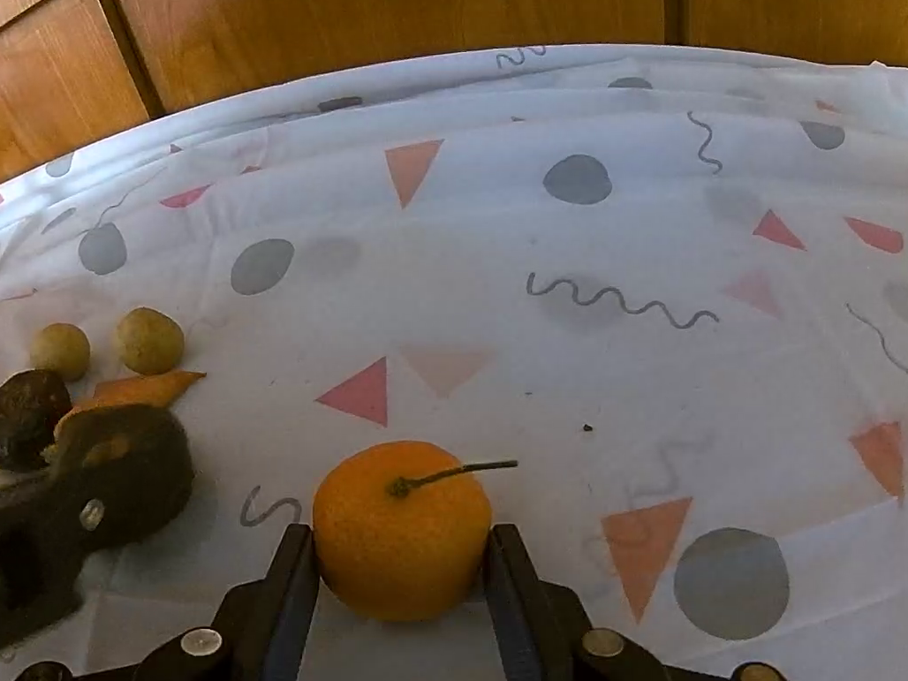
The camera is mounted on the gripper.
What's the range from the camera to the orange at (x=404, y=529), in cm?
Roughly 10.4cm.
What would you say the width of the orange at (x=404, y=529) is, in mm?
Somewhere near 37mm.
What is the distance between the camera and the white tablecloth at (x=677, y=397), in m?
0.144m from the camera.
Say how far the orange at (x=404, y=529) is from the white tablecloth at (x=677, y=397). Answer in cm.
Somewhere around 9.3cm.
